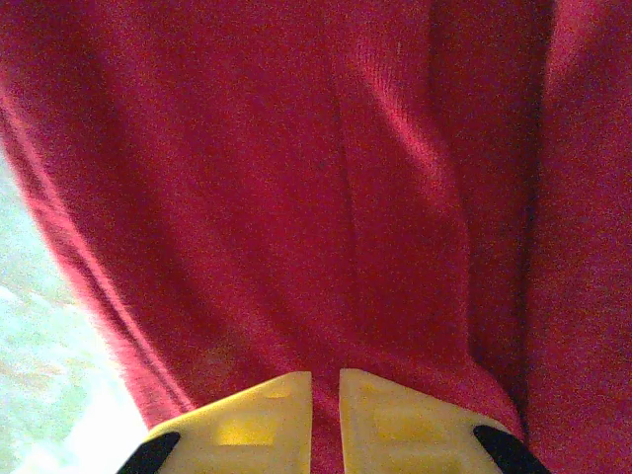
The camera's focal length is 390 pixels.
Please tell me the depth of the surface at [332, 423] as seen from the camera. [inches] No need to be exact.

about 5 in

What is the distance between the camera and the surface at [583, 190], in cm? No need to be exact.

about 7 cm

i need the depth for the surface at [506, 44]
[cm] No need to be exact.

about 7 cm

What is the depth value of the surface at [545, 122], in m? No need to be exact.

about 0.07 m

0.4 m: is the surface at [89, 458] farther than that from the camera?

no

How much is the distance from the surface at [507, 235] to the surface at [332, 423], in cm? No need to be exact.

about 7 cm

